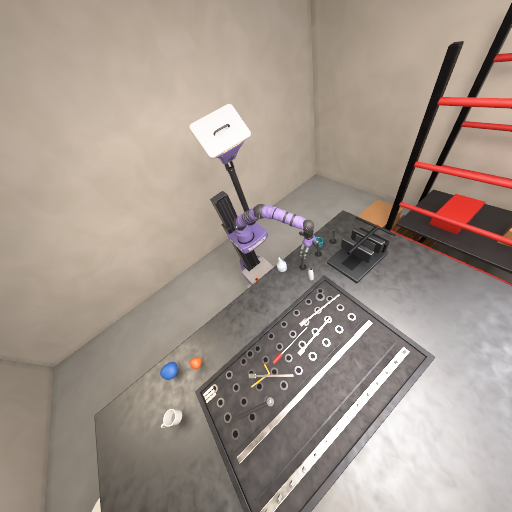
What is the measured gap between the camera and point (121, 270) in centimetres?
241.7

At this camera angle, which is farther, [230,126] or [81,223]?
[81,223]

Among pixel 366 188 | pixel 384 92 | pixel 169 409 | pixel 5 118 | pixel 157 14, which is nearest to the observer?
pixel 169 409

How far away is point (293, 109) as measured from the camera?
262.7 cm

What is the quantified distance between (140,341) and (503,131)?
419.4cm

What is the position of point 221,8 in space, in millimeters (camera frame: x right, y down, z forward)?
(-303, -2172, 1697)

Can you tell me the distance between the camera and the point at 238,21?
1809 millimetres

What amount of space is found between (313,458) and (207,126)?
1.814 meters

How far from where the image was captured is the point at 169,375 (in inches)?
50.81

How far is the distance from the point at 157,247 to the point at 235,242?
1344mm

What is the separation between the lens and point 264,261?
2.380 m

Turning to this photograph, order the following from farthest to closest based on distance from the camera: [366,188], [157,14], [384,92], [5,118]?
[366,188] → [384,92] → [157,14] → [5,118]

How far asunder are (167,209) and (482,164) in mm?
3260

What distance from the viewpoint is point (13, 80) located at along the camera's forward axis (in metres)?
1.296

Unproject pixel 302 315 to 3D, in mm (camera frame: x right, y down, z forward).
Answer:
(312, 399, 1296)

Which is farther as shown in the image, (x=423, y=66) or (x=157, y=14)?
(x=423, y=66)

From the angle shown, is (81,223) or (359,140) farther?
(359,140)

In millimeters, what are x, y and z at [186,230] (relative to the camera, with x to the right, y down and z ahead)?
(-953, -350, 2651)

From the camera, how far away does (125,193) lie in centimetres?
200.9

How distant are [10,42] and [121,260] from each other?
71.01 inches

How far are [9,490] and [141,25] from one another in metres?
3.913

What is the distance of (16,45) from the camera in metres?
1.237

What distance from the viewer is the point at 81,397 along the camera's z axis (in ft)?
7.291
